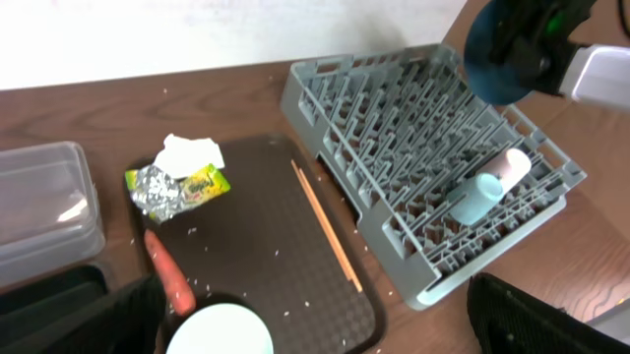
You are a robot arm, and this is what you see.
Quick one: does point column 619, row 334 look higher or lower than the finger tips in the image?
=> lower
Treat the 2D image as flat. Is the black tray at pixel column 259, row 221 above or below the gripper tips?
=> above
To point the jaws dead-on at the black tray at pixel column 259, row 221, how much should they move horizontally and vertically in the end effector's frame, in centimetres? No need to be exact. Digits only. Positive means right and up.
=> [-9, -22]
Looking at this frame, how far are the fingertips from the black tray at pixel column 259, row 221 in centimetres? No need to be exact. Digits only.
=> 44
